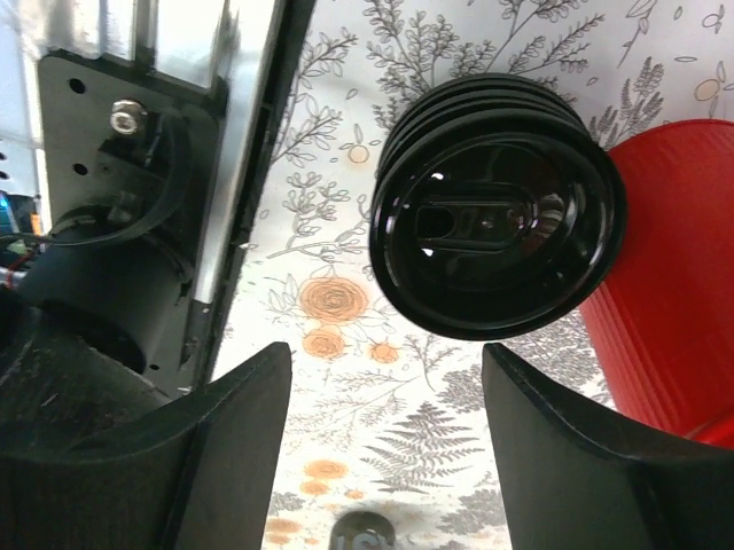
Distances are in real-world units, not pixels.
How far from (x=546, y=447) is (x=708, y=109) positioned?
0.625 feet

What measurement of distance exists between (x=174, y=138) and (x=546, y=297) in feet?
0.56

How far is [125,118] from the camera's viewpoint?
216mm

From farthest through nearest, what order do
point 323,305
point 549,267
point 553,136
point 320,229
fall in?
1. point 323,305
2. point 320,229
3. point 549,267
4. point 553,136

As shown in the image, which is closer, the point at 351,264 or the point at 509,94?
the point at 509,94

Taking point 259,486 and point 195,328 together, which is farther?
point 195,328

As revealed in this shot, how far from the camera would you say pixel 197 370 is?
0.34 metres

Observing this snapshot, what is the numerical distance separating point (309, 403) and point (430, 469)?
14.0 centimetres

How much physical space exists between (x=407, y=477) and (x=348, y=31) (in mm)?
378

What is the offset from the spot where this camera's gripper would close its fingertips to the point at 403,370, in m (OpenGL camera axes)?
(0.018, -0.045, -0.185)

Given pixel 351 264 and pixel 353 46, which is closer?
pixel 353 46

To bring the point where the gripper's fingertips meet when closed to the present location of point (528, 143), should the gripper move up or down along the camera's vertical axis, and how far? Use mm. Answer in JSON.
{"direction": "up", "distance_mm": 62}

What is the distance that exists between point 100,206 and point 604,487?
0.24 meters

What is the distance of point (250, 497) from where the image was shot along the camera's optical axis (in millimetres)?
107

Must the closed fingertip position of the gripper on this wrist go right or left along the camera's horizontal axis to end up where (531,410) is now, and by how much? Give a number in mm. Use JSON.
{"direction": "right", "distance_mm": 25}

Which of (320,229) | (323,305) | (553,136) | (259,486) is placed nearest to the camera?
(259,486)

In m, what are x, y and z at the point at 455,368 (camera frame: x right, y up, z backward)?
(0.060, -0.063, -0.329)

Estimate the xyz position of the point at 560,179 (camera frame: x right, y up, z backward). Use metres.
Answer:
(0.067, 0.033, -0.168)

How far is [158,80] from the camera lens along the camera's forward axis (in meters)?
0.21

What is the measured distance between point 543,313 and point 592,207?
4.4 centimetres

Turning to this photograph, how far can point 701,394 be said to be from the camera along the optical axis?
5.28 inches

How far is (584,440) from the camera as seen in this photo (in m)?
0.07

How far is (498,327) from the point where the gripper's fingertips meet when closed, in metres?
0.06

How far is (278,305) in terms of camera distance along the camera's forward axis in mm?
296

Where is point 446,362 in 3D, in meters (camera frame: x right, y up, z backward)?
(0.053, -0.058, -0.326)

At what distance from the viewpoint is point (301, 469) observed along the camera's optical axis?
0.44 m

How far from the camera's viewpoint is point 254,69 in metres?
0.20
